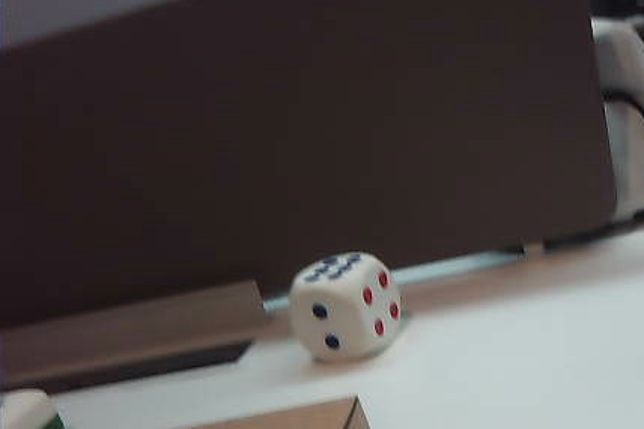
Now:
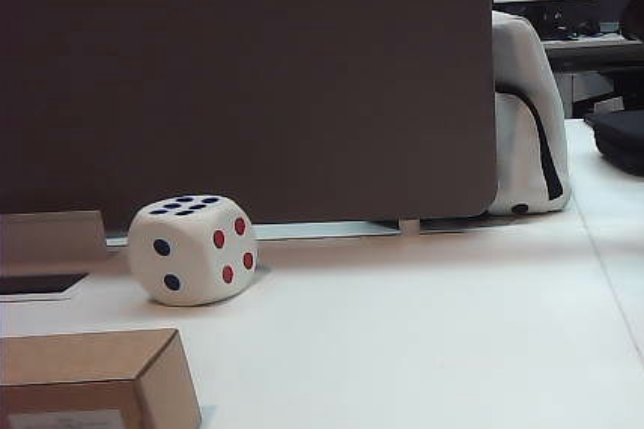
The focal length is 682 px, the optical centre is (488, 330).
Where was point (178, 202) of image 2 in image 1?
[326, 265]
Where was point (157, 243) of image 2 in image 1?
[315, 307]
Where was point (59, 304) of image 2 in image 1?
[236, 374]
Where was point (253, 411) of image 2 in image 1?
out of view
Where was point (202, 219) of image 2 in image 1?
[351, 279]
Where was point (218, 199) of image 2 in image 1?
[360, 256]
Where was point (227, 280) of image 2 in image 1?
[380, 333]
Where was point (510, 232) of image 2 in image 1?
[635, 240]
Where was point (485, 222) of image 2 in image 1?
[607, 233]
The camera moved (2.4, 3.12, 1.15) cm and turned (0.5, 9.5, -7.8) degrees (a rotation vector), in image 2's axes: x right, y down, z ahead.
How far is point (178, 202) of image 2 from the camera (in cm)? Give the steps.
In image 1: (326, 265)
Lens distortion: small
Without the rotation = (326, 265) rotated by (-0.5, -9.5, 7.8) degrees = (212, 237)
Parallax in y = 237 - 202 = 35 px
Pixels from centre = 237 - 330 = -93 px
Depth = (focal length * move down - pixels from centre * move ahead) / parallax = (682 * 3.12 - (-93) * 1.15) / 35 = (2127.84 - (-106.95)) / 35 = 2234.79 / 35 = 63.9 cm
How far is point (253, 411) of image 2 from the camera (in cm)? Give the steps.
In image 1: out of view, so can't triangulate
Estimated depth: about 45.3 cm
